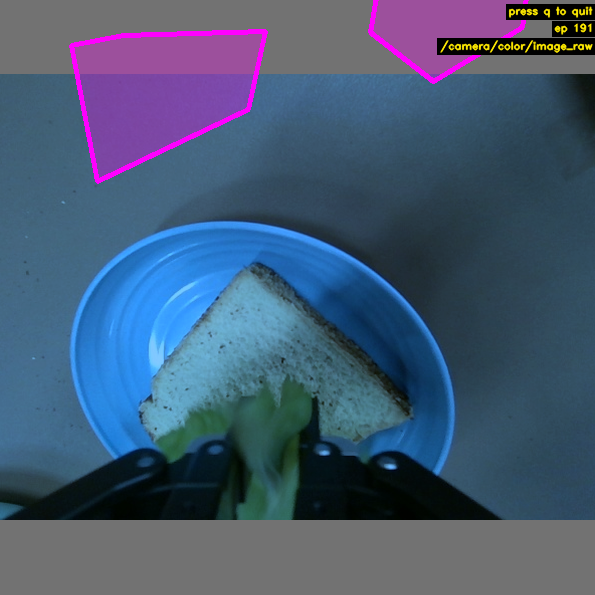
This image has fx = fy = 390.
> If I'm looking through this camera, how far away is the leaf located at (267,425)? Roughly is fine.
14 cm
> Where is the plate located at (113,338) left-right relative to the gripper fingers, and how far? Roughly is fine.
9 cm to the left
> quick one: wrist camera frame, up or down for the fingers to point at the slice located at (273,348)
up
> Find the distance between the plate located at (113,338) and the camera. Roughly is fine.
20 cm
